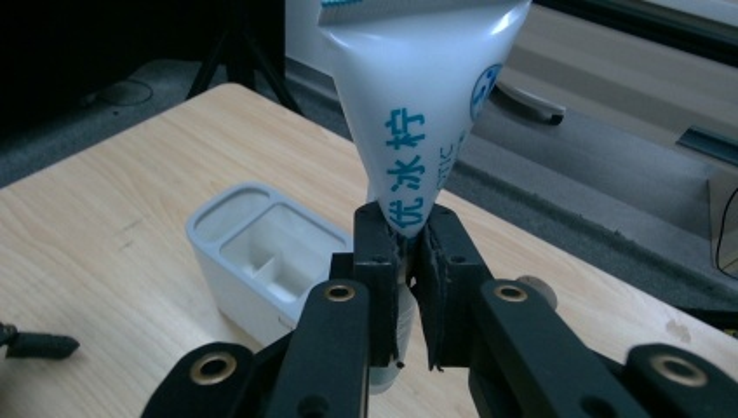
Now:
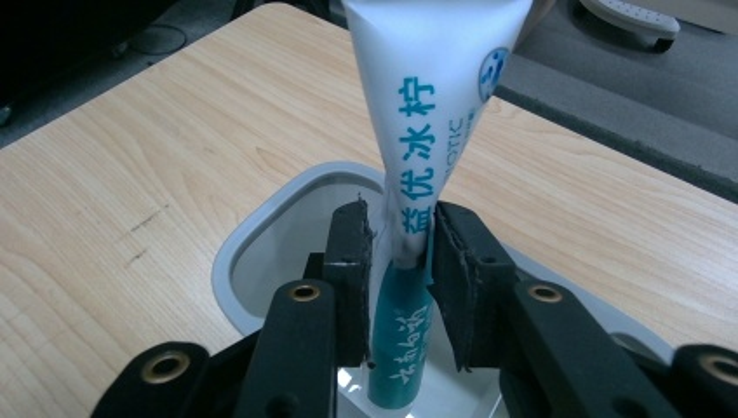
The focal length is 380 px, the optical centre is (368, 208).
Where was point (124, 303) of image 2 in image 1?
[118, 271]
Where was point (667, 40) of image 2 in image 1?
[559, 116]
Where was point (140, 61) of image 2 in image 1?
[106, 111]
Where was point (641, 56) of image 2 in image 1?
[540, 127]
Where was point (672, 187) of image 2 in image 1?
[474, 212]
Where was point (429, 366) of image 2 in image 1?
hidden
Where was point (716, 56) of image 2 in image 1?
[596, 130]
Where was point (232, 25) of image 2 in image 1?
[199, 98]
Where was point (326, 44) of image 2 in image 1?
[265, 115]
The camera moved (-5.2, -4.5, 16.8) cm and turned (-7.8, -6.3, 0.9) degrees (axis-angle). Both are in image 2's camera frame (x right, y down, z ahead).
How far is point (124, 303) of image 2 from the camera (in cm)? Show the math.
In image 1: (118, 271)
Lens distortion: small
With the camera's turn undone = (118, 271) rotated by (7.8, 6.3, -0.9) degrees = (177, 220)
Shift in y = 220 - 303 = -83 px
Pixels from centre = 220 - 208 = 12 px
Depth = (focal length · move down - pixels from centre · move ahead) / shift = (380 · (-4.5) - 12 · 16.8) / (-83) = (-1710 - 201.6) / (-83) = -1911.6 / (-83) = 23.0 cm
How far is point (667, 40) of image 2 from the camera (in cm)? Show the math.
In image 1: (559, 116)
Lens distortion: small
With the camera's turn undone = (559, 116) rotated by (7.8, 6.3, -0.9) degrees = (623, 47)
Shift in x = 623 - 667 = -44 px
Pixels from centre = 623 - 368 = 255 px
Depth = (focal length · move right - pixels from centre · move ahead) / shift = (380 · (-5.2) - 255 · 16.8) / (-44) = (-1976 - 4284) / (-44) = -6260 / (-44) = 142.3 cm
